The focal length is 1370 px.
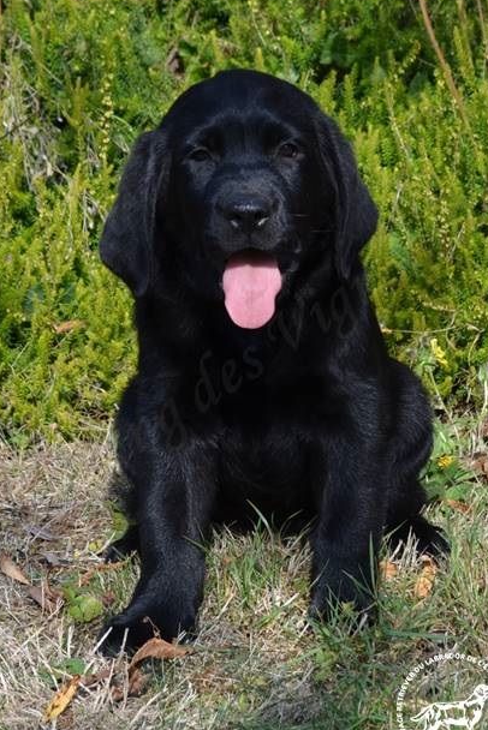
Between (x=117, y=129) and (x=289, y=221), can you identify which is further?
(x=117, y=129)

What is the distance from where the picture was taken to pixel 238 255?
3139 millimetres

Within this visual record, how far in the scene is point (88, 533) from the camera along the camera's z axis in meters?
3.89

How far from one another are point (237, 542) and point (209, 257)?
810 millimetres

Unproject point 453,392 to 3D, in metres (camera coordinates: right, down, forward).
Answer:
(0.72, 0.09, 4.70)

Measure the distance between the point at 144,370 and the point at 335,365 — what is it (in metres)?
0.46

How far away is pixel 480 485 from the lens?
13.3 feet

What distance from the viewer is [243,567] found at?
3.36m

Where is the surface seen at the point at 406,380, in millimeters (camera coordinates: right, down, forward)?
(439, 41, 3708)

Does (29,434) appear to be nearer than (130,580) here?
No

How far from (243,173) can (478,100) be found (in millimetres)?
2272

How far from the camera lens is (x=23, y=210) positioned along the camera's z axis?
16.9 ft

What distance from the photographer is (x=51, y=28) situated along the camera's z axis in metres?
5.36

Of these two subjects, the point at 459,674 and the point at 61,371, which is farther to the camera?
the point at 61,371

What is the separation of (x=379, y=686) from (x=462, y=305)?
1.99 metres

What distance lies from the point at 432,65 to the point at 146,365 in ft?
8.72

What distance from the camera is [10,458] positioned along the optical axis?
14.9ft

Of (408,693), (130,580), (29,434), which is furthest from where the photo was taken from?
(29,434)

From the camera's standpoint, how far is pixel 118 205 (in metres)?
3.32

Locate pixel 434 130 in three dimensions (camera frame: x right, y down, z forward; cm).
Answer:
(71, -88, 514)

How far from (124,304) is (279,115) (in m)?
1.71

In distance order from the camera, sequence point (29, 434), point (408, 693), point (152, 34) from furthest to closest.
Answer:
point (152, 34) → point (29, 434) → point (408, 693)

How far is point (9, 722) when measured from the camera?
9.47 ft
